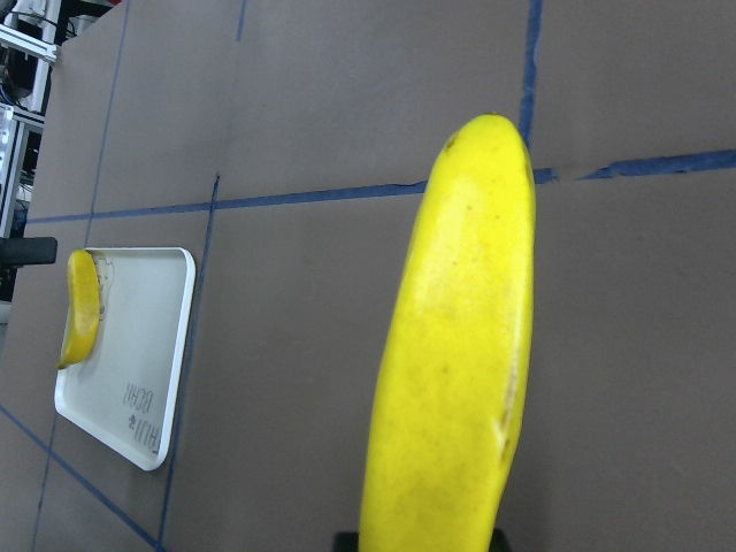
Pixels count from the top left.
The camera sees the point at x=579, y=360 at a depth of 13 inches.
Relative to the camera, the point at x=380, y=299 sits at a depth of 17 inches.
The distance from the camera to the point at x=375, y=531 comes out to 5 inches.
